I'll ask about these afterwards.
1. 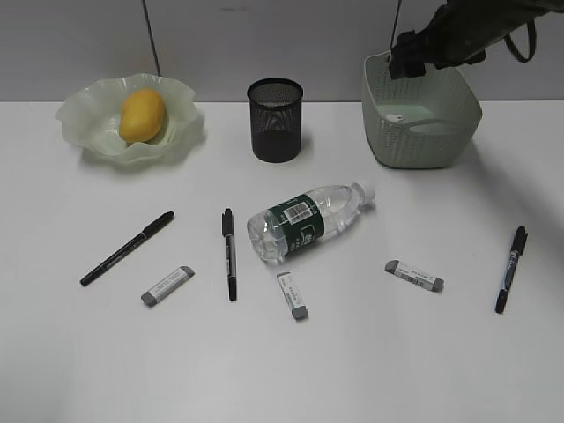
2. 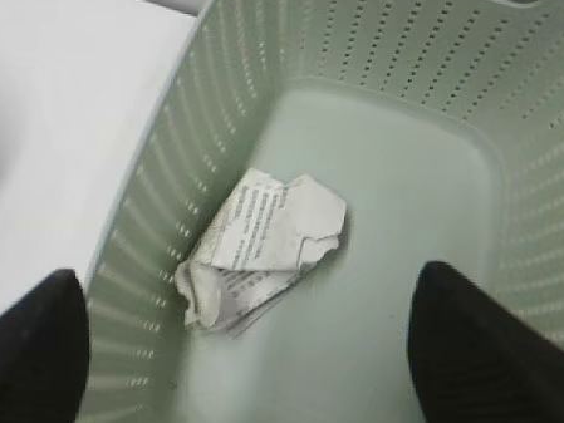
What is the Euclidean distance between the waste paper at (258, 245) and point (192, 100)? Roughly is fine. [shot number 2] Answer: 3 inches
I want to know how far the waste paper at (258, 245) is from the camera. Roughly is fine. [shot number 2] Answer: 10 inches
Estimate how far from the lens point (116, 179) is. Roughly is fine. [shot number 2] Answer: 11 inches
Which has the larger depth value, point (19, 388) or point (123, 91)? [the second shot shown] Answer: point (123, 91)
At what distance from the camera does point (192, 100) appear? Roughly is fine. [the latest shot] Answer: 8 inches
